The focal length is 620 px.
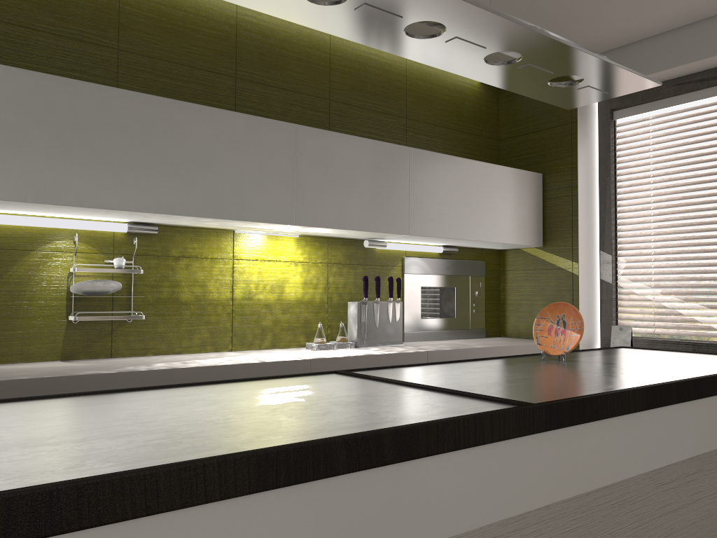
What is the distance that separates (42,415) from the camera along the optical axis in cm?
108

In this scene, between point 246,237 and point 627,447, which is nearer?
point 627,447

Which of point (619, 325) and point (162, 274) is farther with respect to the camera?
point (619, 325)

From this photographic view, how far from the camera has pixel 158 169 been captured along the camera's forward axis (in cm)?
226

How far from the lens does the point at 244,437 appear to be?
92cm

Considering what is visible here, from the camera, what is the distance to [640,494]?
5.90 ft

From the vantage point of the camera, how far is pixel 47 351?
2.32 metres

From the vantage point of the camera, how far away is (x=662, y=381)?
156 centimetres

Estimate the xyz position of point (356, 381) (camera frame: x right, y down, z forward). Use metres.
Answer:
(-0.01, 0.28, 1.52)

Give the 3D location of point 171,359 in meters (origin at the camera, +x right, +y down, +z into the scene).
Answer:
(-0.73, 0.35, 2.42)

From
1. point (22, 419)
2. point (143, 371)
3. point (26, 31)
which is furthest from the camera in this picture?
point (26, 31)

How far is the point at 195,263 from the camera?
2685mm

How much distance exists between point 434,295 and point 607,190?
1143 mm

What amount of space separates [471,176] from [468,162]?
75mm

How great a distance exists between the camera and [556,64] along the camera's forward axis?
1.73m

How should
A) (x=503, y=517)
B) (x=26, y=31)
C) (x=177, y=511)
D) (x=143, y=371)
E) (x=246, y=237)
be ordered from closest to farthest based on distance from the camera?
(x=177, y=511) → (x=503, y=517) → (x=143, y=371) → (x=26, y=31) → (x=246, y=237)

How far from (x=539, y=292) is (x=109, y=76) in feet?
8.37

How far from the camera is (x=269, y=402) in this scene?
122cm

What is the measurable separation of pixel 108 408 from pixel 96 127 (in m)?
1.31

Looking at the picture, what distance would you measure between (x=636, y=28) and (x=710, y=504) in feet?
7.29

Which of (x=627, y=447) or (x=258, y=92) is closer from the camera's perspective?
(x=627, y=447)

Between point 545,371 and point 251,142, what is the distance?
1452 millimetres

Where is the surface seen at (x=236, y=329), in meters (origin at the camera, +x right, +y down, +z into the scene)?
(-0.55, 0.27, 2.79)
